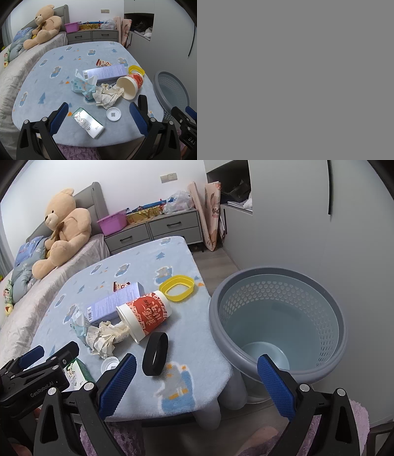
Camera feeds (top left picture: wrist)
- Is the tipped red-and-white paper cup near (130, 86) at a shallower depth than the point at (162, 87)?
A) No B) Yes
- B) Yes
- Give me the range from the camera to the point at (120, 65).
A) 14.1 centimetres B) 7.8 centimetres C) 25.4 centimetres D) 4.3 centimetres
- C) 25.4 centimetres
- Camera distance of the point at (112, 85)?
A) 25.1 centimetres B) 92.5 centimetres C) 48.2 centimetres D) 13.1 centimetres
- A) 25.1 centimetres
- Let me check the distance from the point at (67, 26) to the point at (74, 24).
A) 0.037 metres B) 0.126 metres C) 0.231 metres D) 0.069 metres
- B) 0.126 metres
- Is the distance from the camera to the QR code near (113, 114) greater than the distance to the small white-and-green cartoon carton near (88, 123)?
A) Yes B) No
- A) Yes
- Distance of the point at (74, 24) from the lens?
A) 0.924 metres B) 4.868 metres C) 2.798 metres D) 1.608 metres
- A) 0.924 metres
